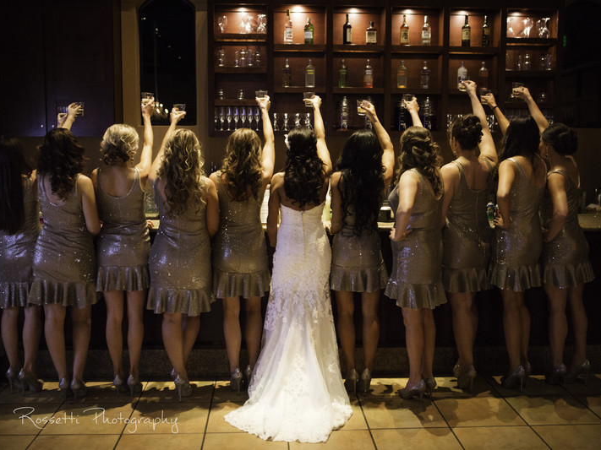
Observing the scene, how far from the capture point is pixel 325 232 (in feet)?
11.9

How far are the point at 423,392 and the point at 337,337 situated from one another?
2.35 feet

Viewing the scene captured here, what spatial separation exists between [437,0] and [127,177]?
312 centimetres

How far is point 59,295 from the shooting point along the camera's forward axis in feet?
11.6

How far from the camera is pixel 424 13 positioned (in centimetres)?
518

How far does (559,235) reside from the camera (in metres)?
3.77

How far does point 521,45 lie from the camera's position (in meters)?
5.13

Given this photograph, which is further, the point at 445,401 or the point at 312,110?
the point at 312,110

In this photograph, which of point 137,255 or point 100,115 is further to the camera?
point 100,115

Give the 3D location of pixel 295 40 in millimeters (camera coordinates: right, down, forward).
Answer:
(-44, -1619, 5180)

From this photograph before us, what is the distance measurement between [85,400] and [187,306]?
0.88m

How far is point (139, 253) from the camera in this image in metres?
3.59

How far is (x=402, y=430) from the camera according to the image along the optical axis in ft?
10.6

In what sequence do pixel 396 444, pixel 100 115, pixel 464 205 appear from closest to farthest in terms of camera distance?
pixel 396 444 → pixel 464 205 → pixel 100 115

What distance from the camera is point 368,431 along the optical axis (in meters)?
3.23

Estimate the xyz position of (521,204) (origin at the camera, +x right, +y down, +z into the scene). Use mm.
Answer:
(1367, -126, 3663)

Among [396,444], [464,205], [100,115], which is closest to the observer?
[396,444]

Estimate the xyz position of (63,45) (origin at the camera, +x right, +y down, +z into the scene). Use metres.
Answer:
(-1.96, -1.49, 4.91)

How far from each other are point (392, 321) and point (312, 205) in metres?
1.15

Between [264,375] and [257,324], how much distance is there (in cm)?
37

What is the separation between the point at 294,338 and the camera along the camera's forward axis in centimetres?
342

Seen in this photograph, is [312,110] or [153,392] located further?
[312,110]

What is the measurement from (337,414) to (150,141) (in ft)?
6.73
